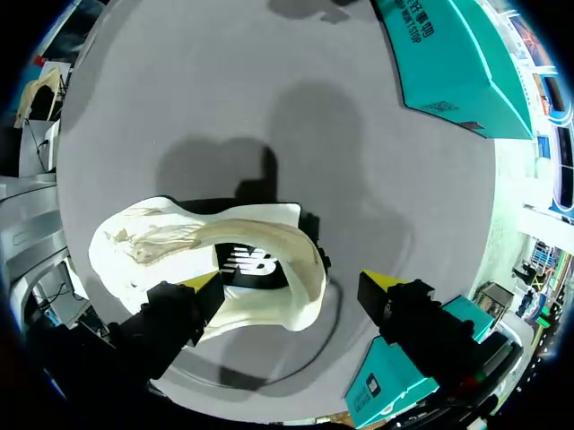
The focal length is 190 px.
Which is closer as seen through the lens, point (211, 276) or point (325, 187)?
point (211, 276)

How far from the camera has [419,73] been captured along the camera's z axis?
0.15 metres

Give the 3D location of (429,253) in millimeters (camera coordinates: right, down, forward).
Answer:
(232, 80, 250)

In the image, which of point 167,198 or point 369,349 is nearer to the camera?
point 167,198

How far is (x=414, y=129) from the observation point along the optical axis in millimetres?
207

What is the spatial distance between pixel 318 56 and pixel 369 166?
0.493 feet

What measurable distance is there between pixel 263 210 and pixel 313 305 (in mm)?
118

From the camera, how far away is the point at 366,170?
21.0cm

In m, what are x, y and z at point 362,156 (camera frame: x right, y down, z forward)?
(0.084, -0.059, 0.207)

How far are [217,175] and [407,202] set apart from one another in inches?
9.54

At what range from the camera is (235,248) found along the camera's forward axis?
6.70 inches

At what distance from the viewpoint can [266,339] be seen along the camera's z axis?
24.4 cm

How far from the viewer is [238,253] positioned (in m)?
0.17

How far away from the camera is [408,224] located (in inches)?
9.15

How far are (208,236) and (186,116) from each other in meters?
0.15

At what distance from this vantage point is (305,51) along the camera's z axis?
17.3 cm

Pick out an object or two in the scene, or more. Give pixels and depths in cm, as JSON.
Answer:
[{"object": "heel collar", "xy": [300, 270], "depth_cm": 11.5}]

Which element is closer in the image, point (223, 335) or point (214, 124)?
point (214, 124)
